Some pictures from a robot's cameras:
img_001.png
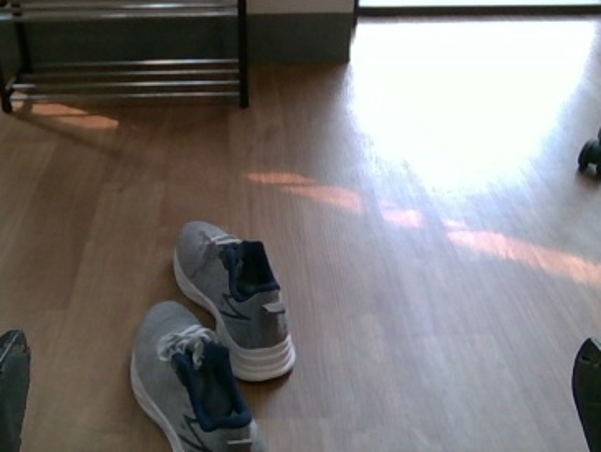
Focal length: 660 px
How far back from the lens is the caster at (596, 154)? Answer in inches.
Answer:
The depth is 45.7 inches.
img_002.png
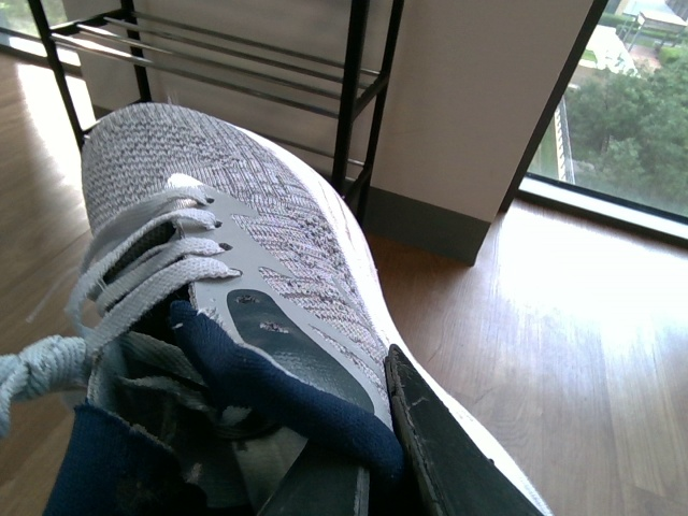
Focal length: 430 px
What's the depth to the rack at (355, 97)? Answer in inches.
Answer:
Around 20.1 inches.
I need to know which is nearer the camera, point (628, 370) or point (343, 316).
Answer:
It looks like point (343, 316) is nearer.
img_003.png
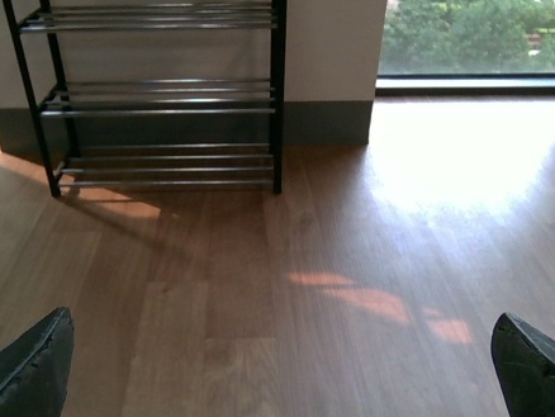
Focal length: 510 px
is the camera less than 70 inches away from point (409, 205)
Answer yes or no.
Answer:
Yes
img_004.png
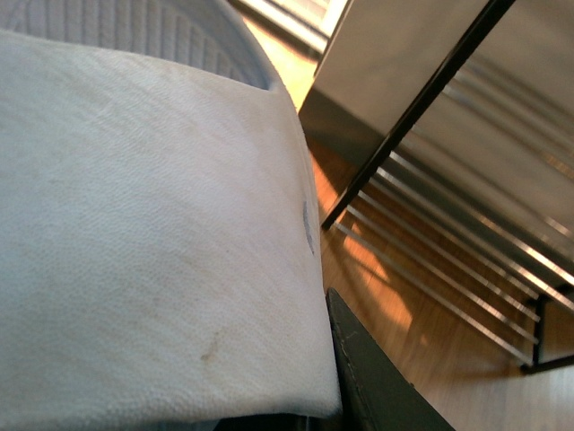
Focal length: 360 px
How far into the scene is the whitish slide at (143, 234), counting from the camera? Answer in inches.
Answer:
2.2 inches or so.
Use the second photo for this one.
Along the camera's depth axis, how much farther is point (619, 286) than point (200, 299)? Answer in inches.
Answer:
32.7 inches.
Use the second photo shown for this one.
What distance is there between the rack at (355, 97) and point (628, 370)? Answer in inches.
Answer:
Approximately 26.8 inches.
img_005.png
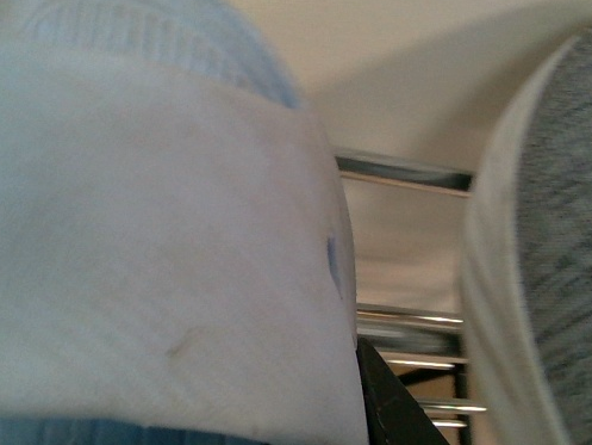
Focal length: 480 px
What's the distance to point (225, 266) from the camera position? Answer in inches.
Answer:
It's about 2.6 inches away.
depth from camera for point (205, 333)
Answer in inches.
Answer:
2.4 inches.
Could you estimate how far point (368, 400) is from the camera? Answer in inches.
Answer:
It's 2.9 inches away.
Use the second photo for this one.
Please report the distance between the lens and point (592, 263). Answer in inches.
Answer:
37.9 inches.
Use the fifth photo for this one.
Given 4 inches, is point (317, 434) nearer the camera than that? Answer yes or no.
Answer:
Yes
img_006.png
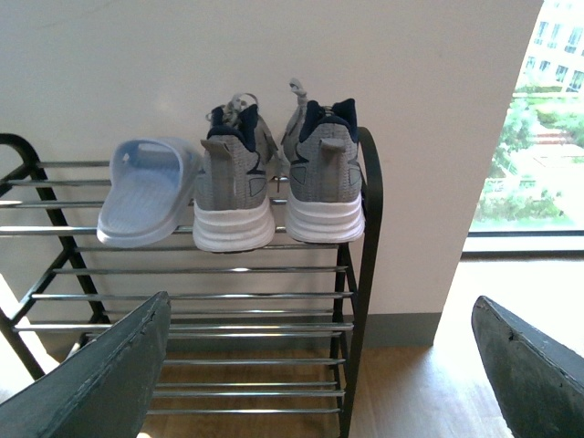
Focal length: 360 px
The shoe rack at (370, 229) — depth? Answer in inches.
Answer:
It's about 13.7 inches away.
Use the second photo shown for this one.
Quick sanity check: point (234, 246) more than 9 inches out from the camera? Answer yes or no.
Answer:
No
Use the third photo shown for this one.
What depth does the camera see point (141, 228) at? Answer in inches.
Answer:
I'd estimate 38.6 inches.
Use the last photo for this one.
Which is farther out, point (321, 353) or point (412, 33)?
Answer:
Probably point (321, 353).
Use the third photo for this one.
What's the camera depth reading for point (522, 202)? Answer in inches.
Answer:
Point (522, 202) sits about 44.0 inches away.
